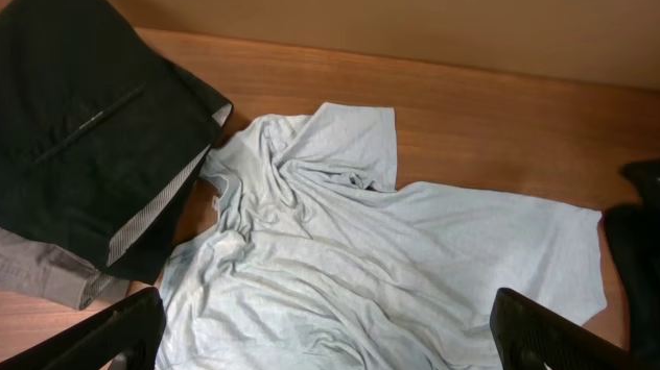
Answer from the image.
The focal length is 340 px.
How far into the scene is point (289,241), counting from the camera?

About 18 in

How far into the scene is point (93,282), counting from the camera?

About 14 in

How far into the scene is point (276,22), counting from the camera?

About 20 in

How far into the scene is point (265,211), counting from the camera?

About 18 in

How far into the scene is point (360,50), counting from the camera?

About 22 in

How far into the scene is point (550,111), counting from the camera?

About 24 in

